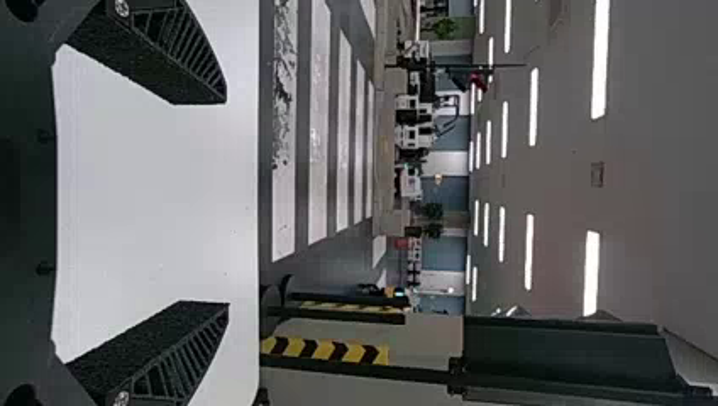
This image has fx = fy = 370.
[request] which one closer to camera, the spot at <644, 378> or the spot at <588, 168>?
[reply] The spot at <644, 378> is in front.
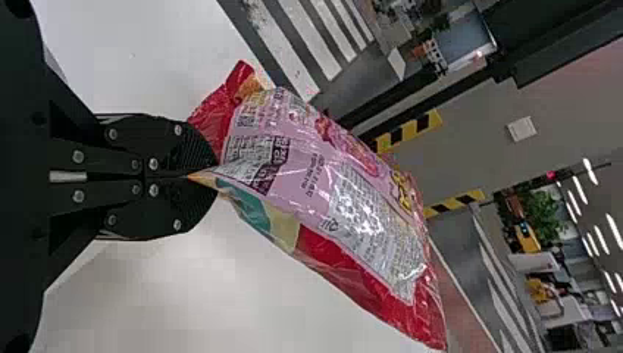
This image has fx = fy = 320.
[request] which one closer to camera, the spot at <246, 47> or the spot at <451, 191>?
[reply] The spot at <246, 47> is in front.
